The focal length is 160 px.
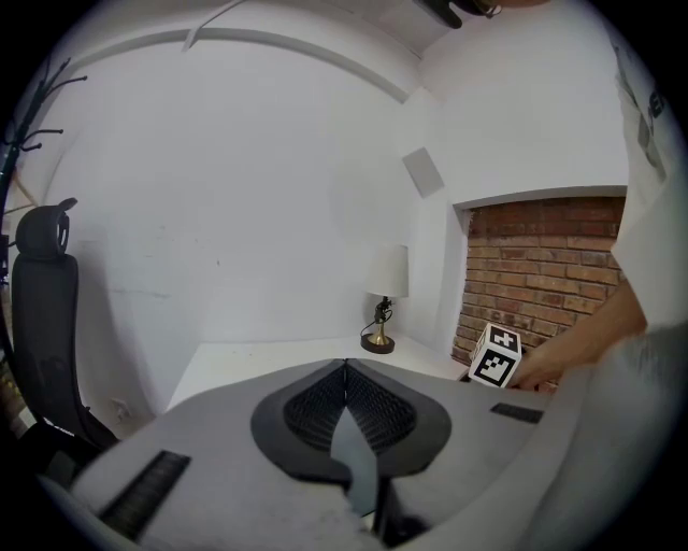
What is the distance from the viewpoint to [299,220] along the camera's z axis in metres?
0.529

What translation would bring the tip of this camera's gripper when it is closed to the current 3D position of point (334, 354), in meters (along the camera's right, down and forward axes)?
(-0.045, 0.208, 0.388)

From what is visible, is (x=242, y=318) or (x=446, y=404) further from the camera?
(x=242, y=318)

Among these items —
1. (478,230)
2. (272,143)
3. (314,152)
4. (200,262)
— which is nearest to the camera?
(200,262)

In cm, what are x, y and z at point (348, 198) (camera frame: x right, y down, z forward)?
(1.0, -30.3, 60.7)

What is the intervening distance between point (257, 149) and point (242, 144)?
56 mm

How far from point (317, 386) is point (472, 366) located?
10.62 inches

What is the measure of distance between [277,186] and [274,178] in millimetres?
34

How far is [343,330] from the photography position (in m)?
0.638

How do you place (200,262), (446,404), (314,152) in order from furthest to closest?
(314,152)
(200,262)
(446,404)

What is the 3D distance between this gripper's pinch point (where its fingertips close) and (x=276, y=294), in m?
0.470

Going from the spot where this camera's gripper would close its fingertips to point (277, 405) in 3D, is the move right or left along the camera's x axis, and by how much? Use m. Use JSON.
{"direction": "left", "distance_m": 0.034}

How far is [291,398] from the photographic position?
0.182 feet

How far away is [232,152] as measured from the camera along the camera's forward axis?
1.303ft

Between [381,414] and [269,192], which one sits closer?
[381,414]

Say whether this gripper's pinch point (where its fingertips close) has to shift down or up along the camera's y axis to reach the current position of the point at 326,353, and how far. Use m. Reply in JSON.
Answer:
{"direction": "down", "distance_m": 0.205}

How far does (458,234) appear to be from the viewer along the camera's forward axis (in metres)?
0.731

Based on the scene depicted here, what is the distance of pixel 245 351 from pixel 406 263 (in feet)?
1.959

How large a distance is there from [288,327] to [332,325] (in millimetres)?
169

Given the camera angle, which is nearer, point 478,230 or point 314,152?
point 314,152

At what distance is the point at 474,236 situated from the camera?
28.35 inches

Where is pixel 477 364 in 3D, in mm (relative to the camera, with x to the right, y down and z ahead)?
(208, 142, 195)

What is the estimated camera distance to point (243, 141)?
406 millimetres

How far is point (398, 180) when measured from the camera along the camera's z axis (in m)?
0.723

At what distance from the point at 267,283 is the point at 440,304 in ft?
2.403

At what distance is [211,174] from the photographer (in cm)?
37.8

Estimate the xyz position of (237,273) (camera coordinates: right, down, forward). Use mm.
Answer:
(-342, -3, 452)
